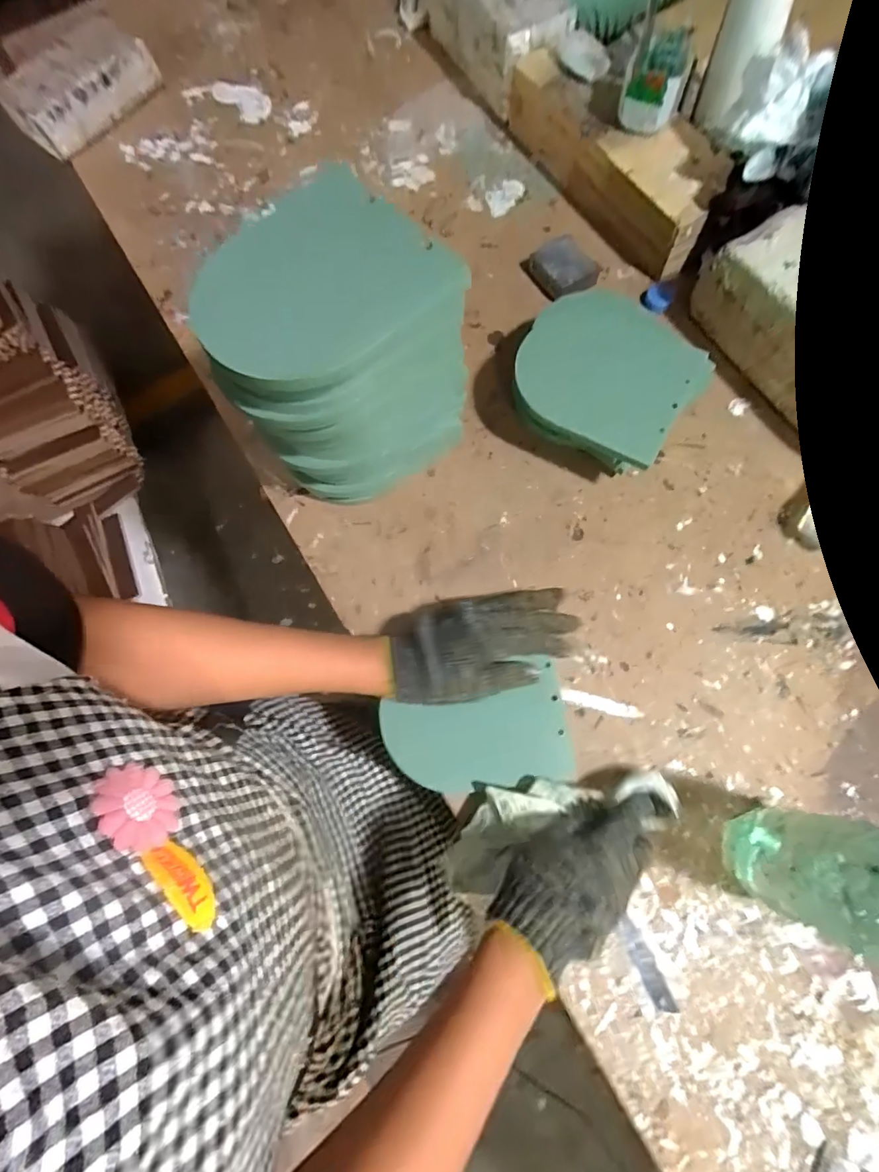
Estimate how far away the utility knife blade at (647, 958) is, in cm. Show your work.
Endpoints: (623, 916), (672, 1013)
Actual size ≈ 9.0 cm
Apparent size = √((672 - 623)² + (1013 - 916)²) = 109 px
Focal length ≈ 500 px
Distance = focal length · actual size / apparent size = 500 · 9.0 / 109 = 41.3 cm
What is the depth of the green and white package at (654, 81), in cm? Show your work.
Endpoints: (669, 28), (644, 135)
Actual size ≈ 12.0 cm
Apparent size = √((669 - 644)² + (135 - 28)²) = 110 px
Distance = focal length · actual size / apparent size = 500 · 12.0 / 110 = 54.5 cm
